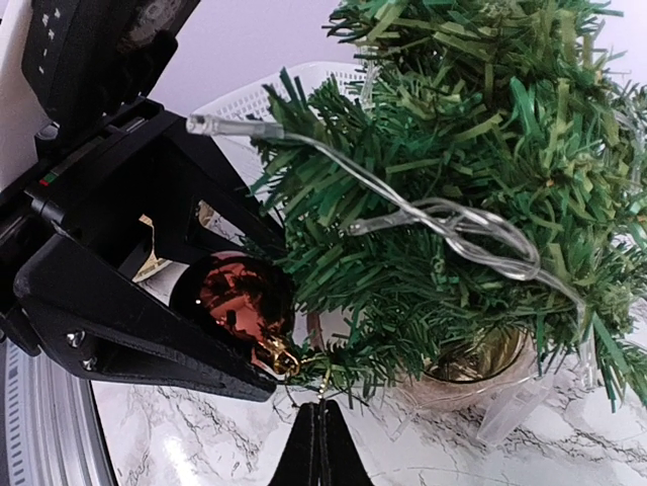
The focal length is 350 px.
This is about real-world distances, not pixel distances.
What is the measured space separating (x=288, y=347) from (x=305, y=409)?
0.087 ft

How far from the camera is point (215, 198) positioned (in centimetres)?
12.4

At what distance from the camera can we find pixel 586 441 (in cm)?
17.6

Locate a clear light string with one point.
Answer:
[445,224]

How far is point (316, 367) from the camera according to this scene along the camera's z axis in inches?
4.50

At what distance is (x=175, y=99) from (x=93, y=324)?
2.080 feet

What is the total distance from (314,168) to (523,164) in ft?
0.183

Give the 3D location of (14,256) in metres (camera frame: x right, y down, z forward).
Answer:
(-0.084, 0.005, 0.072)

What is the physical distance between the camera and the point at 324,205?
0.098m

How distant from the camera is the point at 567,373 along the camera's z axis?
0.221 meters

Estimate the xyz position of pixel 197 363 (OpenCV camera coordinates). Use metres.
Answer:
(-0.033, 0.034, 0.089)

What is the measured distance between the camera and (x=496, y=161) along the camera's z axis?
80 millimetres

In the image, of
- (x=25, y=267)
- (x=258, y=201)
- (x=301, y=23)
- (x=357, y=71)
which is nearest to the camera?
(x=25, y=267)

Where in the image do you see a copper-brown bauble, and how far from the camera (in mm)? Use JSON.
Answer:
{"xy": [235, 294], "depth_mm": 112}

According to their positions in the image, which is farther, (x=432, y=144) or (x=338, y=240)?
(x=338, y=240)

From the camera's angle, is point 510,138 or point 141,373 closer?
point 510,138

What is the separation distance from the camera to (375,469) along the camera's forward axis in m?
0.205

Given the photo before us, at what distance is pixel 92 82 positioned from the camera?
5.8cm
